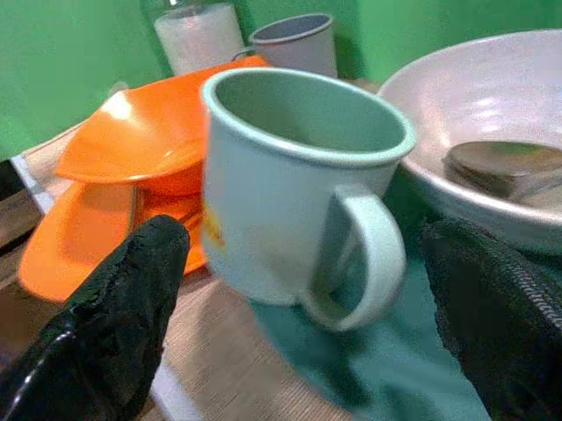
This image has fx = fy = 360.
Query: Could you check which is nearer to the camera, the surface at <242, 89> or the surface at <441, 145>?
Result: The surface at <242, 89>
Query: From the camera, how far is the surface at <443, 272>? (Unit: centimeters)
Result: 8.7 cm
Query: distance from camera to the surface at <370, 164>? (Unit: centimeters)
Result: 11.5 cm
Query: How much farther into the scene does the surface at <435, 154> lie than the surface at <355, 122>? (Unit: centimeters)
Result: 3.5 cm
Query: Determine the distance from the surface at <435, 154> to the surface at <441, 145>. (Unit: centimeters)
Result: 0.9 cm
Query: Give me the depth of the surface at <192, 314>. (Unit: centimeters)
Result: 18.8 cm
